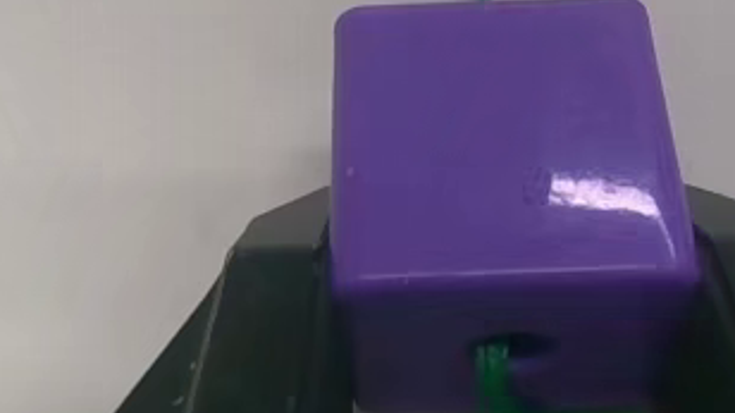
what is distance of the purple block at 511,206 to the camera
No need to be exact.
About 7 centimeters from the camera.
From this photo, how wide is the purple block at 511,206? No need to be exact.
3 centimeters or so.
